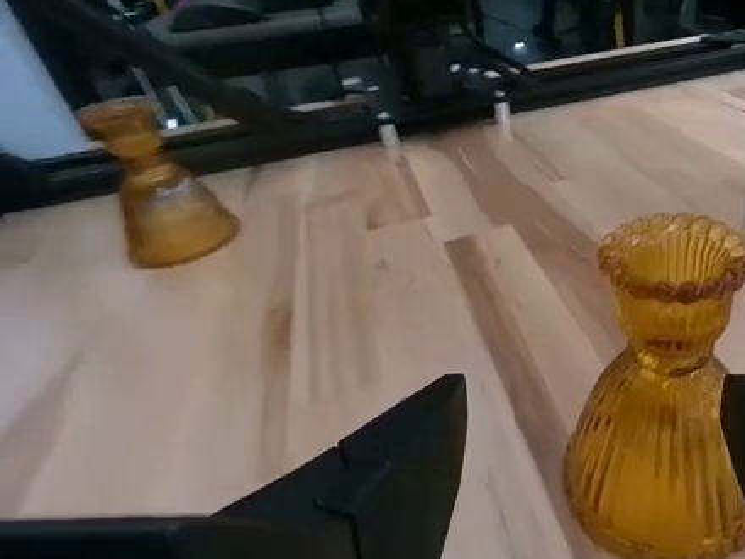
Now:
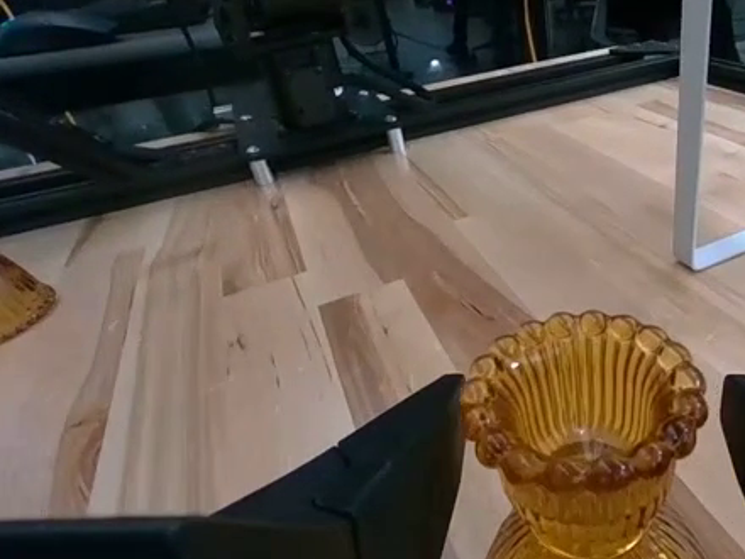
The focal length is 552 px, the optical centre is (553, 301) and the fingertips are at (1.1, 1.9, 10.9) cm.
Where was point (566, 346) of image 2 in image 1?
[666, 236]
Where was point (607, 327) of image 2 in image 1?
[692, 224]
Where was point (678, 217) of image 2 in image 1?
out of view
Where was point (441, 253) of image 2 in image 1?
[542, 206]
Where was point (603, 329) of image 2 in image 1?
[690, 224]
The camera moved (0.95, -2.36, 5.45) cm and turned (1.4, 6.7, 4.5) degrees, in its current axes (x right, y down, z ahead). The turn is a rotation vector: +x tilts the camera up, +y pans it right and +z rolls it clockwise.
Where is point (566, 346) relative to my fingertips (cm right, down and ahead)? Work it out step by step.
Same point in image 1: (666, 236)
Lens distortion: small
Corrected for the turn = (666, 236) rotated by (-1.4, -6.7, -4.5) degrees = (595, 245)
Disparity in y = 245 − 346 = -101 px
Pixels from centre = 245 − 301 = -56 px
Depth = (focal length × move down − pixels from centre × move ahead) ÷ disparity = (552 × (-2.36) − (-56) × 5.45) ÷ (-101) = (-1302.72 − (-305.2)) ÷ (-101) = -997.52 ÷ (-101) = 9.9 cm
Right of the camera = (x − centre x) × depth ÷ focal length = (566 − 553) × 9.9 ÷ 552 = 0.2 cm
Down from the camera = (y − centre y) × depth ÷ focal length = (346 − 301) × 9.9 ÷ 552 = 0.8 cm
Offset = (right, down, depth) − fingertips = (0.2, 0.8, 9.9) − (1.1, 1.9, 10.9) = (-0.9, -1.1, -1.0) cm
If I closed now, would that point be between the fingertips? maybe
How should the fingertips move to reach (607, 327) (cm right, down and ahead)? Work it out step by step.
Same point in image 1: (692, 224)
Lens distortion: small
Corrected for the turn = (692, 224) rotated by (-1.4, -6.7, -4.5) degrees = (619, 231)
Disparity in y = 231 − 327 = -96 px
Pixels from centre = 231 − 301 = -70 px
Depth = (focal length × move down − pixels from centre × move ahead) ÷ disparity = (552 × (-2.36) − (-70) × 5.45) ÷ (-96) = (-1302.72 − (-381.5)) ÷ (-96) = -921.22 ÷ (-96) = 9.6 cm
Right of the camera = (x − centre x) × depth ÷ focal length = (607 − 553) × 9.6 ÷ 552 = 0.9 cm
Down from the camera = (y − centre y) × depth ÷ focal length = (327 − 301) × 9.6 ÷ 552 = 0.5 cm
Offset = (right, down, depth) − fingertips = (0.9, 0.5, 9.6) − (1.1, 1.9, 10.9) = (-0.2, -1.4, -1.3) cm
If I closed now, would that point be between the fingertips? maybe
